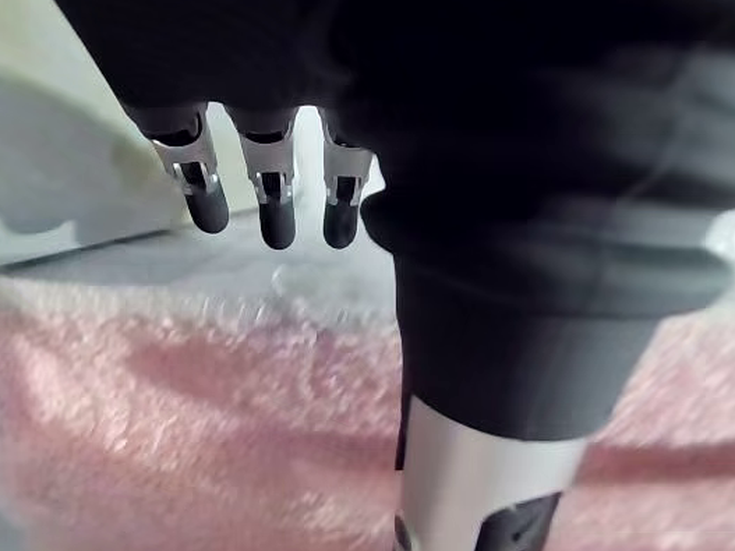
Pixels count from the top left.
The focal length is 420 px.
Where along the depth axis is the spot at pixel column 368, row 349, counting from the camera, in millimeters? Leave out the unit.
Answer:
163
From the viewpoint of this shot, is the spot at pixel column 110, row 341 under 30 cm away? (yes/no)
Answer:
Yes
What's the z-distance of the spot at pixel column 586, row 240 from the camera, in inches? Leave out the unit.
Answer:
1.9
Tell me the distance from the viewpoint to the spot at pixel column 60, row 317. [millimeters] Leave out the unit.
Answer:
172
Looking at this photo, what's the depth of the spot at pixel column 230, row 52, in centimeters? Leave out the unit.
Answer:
6.7
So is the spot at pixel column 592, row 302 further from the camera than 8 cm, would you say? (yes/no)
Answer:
No
